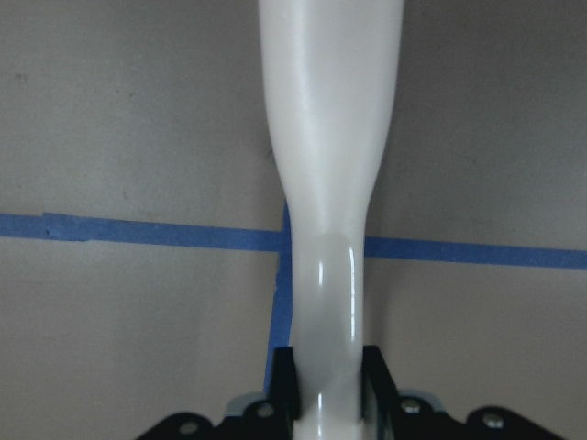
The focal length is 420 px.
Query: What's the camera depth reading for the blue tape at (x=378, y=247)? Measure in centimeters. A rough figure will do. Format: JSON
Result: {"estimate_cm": 19}
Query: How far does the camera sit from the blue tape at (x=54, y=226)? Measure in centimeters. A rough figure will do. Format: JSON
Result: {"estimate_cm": 17}
